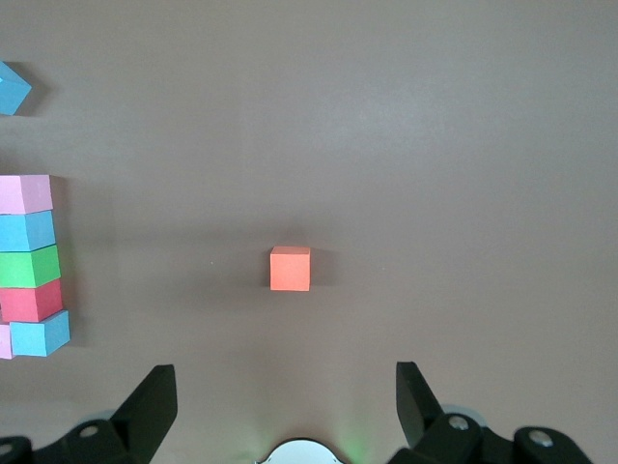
Q: What's the approach distance from the fingertips to the orange cube?
A: In the pointing direction, the distance still to close between the jaws and the orange cube is 42.5 centimeters.
Q: Within 2 centimeters, is the end effector aimed at the orange cube? Return a boolean.
A: False
